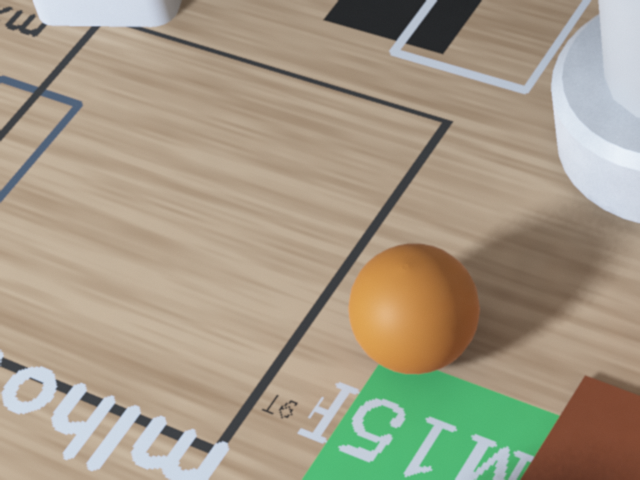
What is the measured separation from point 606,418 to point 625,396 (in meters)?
0.01

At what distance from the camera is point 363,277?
2.026 ft

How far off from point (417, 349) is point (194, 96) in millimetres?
178

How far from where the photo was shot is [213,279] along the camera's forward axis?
678mm

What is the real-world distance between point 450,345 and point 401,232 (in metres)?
0.08

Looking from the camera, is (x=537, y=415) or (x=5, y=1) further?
(x=5, y=1)

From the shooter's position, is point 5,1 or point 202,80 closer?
point 202,80

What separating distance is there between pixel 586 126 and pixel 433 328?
0.10 m

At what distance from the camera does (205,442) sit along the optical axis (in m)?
0.63

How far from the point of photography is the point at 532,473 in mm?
599

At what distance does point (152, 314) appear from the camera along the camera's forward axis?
0.67 meters

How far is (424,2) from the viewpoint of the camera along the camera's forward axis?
2.473 ft

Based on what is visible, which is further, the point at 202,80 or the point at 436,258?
the point at 202,80

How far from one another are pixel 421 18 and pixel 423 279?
0.565ft

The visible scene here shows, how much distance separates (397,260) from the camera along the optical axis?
61.3 cm

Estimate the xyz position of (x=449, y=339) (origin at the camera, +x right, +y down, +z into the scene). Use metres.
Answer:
(0.041, 0.032, 0.610)

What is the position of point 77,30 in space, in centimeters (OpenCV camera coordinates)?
(-9.8, -8.5, 77.7)

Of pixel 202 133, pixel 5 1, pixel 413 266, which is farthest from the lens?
pixel 5 1

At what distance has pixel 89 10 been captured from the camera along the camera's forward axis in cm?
77.1

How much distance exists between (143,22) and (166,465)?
0.22 m

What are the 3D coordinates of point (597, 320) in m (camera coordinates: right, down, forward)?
(0.092, 0.027, 0.637)

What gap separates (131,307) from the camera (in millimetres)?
676

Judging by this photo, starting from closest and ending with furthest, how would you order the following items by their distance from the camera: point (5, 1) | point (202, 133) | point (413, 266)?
1. point (413, 266)
2. point (202, 133)
3. point (5, 1)
